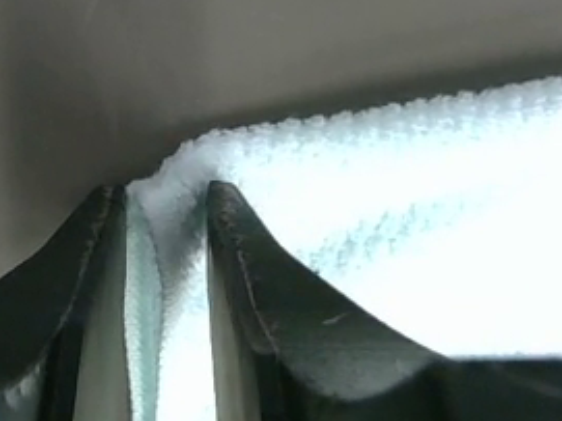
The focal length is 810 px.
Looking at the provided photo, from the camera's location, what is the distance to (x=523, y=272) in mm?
199

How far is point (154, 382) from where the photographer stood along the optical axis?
171 mm

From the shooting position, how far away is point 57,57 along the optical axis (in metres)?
0.131

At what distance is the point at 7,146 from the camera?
135mm

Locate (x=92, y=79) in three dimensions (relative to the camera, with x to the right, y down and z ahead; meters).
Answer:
(-0.033, -0.022, 0.136)

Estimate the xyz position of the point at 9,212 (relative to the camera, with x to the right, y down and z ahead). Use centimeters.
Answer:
(-4.9, 0.1, 14.1)

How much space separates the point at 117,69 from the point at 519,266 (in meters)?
0.108

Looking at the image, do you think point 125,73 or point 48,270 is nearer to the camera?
point 48,270

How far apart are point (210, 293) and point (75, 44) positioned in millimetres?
50

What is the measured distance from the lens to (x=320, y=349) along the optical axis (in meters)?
0.080

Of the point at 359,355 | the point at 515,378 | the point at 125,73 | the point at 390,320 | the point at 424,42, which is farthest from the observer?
the point at 390,320

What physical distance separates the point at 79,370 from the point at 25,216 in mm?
75

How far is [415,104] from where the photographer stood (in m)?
0.168

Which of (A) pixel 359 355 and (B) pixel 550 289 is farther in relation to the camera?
(B) pixel 550 289

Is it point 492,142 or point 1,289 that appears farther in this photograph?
point 492,142

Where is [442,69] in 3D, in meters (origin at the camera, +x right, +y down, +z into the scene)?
(0.032, -0.029, 0.169)

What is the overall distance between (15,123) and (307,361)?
0.262 feet

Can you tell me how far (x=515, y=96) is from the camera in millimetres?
176

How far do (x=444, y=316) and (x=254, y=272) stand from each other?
3.93 inches

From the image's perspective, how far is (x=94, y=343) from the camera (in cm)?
8.7

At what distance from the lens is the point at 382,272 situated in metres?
0.180

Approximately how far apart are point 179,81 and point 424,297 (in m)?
0.077

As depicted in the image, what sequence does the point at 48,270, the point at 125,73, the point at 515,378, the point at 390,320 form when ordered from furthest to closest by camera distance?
the point at 390,320 → the point at 125,73 → the point at 48,270 → the point at 515,378
